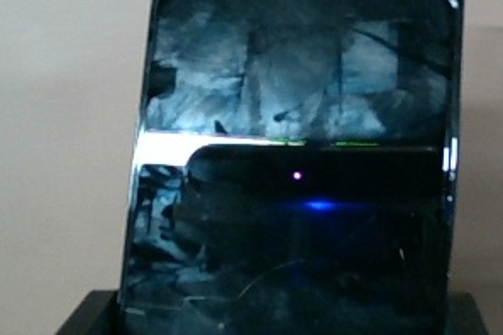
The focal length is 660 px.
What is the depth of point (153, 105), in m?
0.148
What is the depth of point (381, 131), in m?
0.146
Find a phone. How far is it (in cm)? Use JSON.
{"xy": [292, 197], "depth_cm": 14.5}
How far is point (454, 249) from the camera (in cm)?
38.9
